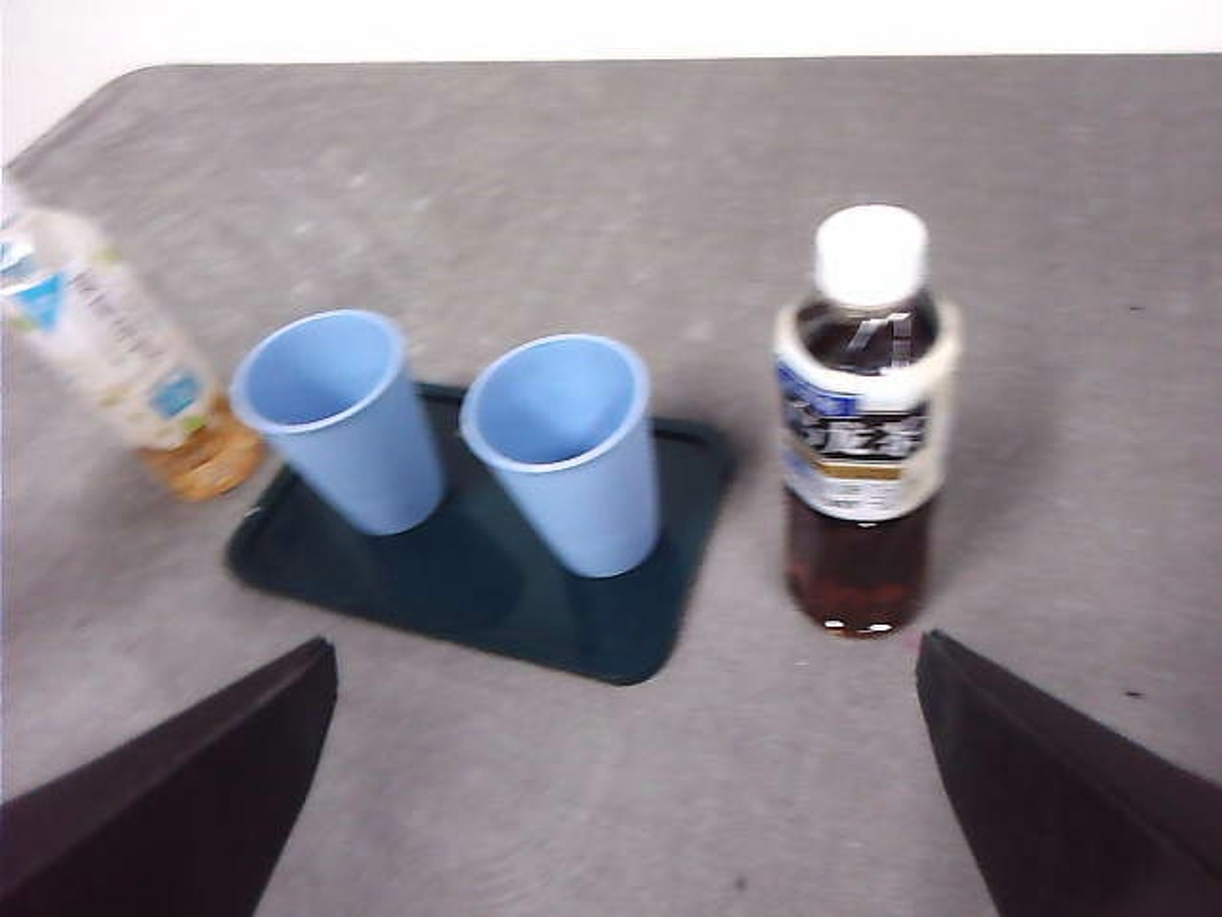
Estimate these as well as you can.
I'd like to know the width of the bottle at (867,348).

Roughly 5.5 centimetres.

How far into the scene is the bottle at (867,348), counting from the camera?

Roughly 27.1 centimetres.

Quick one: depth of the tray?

Roughly 45.2 centimetres.

